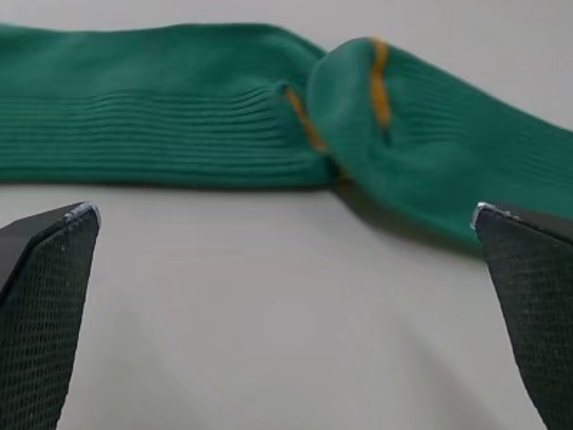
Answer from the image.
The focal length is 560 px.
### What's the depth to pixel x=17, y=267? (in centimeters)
Looks like 6.8 cm.

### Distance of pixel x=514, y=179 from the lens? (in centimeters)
It's roughly 20.2 cm from the lens.

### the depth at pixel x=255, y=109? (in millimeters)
I'd say 191 mm.

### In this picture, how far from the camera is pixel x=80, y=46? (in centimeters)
Somewhere near 19.4 cm.

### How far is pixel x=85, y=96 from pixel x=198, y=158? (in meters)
Somewhere around 0.045 m.

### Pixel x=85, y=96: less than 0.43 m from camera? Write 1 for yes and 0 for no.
1

